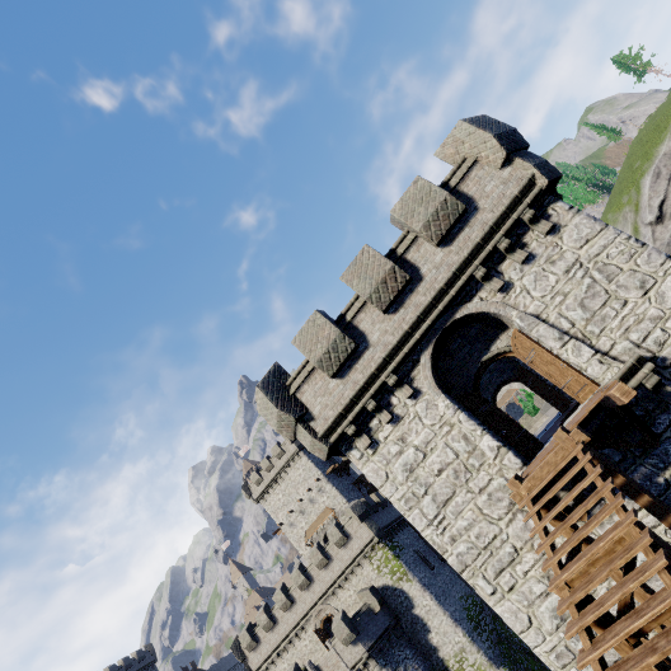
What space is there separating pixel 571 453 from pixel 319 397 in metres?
7.35

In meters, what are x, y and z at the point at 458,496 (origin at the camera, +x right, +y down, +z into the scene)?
(3.42, 4.47, 10.93)

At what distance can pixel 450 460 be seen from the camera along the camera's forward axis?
11218 mm

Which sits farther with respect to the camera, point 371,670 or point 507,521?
point 371,670

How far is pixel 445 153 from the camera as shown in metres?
13.0

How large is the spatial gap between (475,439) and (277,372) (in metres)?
6.69

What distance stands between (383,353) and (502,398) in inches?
2766

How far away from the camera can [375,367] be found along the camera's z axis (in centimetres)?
1221

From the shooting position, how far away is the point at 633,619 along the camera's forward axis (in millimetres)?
4756

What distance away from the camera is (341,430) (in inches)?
487

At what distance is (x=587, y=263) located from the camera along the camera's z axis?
10.8 meters

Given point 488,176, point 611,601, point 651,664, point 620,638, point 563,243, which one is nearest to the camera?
point 651,664

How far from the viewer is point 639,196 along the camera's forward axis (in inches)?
2268

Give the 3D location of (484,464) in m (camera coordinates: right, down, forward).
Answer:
(4.11, 3.54, 10.82)

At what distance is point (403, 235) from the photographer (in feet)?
42.1

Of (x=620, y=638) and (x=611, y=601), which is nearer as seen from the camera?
(x=620, y=638)

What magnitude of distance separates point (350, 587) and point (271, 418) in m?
32.4

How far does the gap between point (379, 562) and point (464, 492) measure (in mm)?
31131

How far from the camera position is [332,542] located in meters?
38.4

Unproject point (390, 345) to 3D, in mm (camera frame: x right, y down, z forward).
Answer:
(1689, 310, 12187)

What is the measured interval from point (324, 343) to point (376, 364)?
5.69 ft

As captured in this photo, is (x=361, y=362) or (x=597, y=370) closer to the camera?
(x=597, y=370)

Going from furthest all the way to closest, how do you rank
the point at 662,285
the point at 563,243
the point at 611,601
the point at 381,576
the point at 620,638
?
the point at 381,576 → the point at 563,243 → the point at 662,285 → the point at 611,601 → the point at 620,638
